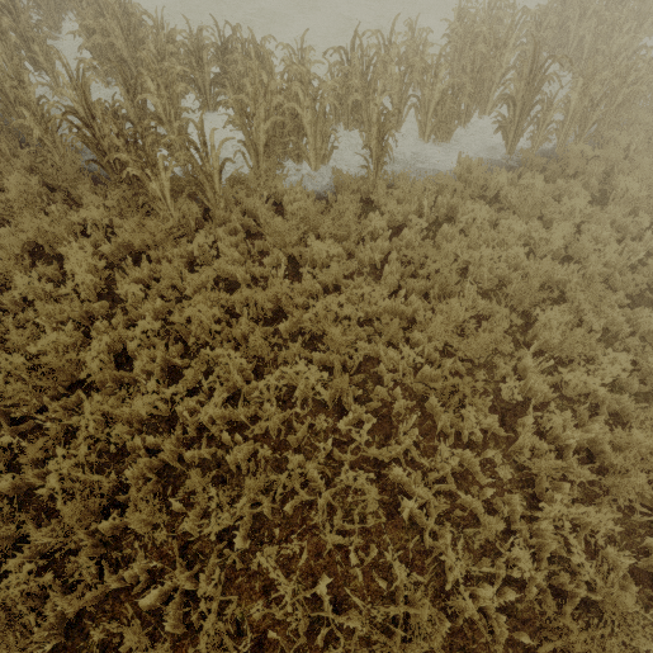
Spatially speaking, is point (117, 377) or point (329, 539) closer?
point (329, 539)

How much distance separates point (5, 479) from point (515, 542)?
18.3 feet

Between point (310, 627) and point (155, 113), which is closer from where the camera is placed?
point (310, 627)

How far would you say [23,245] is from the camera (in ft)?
22.0

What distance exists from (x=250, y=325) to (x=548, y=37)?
9.90m

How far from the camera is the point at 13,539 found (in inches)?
177

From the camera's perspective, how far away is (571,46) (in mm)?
9735

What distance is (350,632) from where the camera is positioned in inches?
157

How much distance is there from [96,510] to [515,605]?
455cm

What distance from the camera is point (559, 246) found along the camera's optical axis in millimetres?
6441

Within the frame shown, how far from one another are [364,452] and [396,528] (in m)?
0.91

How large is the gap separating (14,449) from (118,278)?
2600mm

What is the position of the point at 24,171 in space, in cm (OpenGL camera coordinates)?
(-530, 272, -746)

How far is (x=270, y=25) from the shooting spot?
1263cm

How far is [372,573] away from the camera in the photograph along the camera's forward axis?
4251mm

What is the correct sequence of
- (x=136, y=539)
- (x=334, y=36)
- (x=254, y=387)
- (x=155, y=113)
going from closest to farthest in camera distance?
(x=136, y=539) → (x=254, y=387) → (x=155, y=113) → (x=334, y=36)

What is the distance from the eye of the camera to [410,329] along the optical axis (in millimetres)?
5399

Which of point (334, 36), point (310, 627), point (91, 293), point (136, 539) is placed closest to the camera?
point (310, 627)

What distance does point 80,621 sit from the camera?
4097 mm

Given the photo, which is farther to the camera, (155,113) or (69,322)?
(155,113)

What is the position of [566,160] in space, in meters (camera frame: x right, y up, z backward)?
(4.36, 3.01, -7.18)

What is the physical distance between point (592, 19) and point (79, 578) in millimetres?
13121

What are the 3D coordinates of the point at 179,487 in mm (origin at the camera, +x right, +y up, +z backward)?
(-1692, -1869, -4769)
